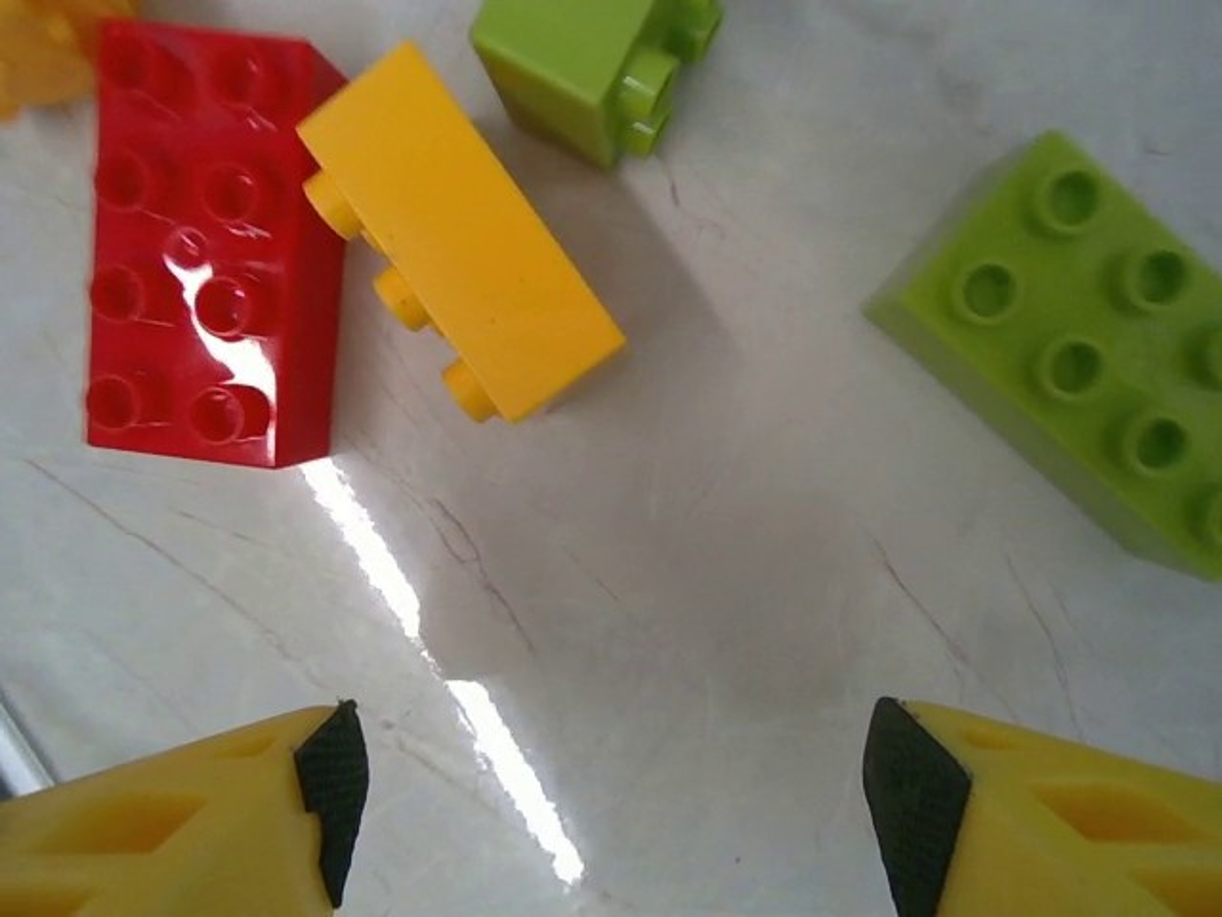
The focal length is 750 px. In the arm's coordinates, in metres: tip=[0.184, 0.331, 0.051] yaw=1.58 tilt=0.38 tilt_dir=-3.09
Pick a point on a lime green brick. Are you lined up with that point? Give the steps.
Lime green brick: pixel (1054, 304)
Spot straight below the gripper: (616, 641)
Error right in the picture: about 0.063 m
Error up in the picture: about 0.055 m
Picture right, in the arm's axes = (cos(yaw), sin(yaw)) = (cos(1.58), sin(1.58)) = (-0.009, 1.000)
Picture up, in the arm's axes = (-sin(yaw), cos(yaw)) = (-1.000, -0.009)
Move = error right * picture right + error up * picture up = 0.063 * (-0.009, 1.000) + 0.055 * (-1.000, -0.009) = (-0.056, 0.063) m
New position = tip + move = (0.184, 0.331) + (-0.056, 0.063) = (0.128, 0.394) m
Distance to move = sqrt((-0.056)^2 + 0.063^2) = 0.084 m
Lined up (within 0.02 m)? 0.084 >= 0.02, so no
